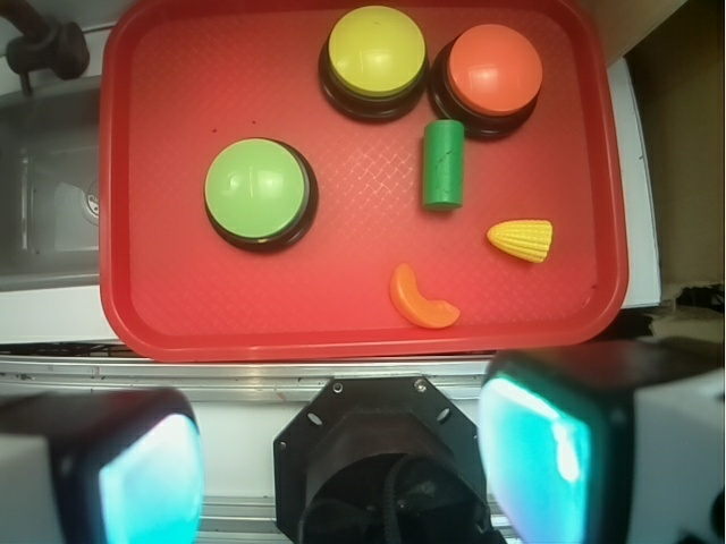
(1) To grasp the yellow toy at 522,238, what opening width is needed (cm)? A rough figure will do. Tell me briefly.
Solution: I'd estimate 3 centimeters.
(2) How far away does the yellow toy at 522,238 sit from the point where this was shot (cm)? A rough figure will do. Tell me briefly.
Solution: Roughly 27 centimeters from the viewpoint.
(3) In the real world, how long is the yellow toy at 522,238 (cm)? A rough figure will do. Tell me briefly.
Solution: About 4 centimeters, I think.
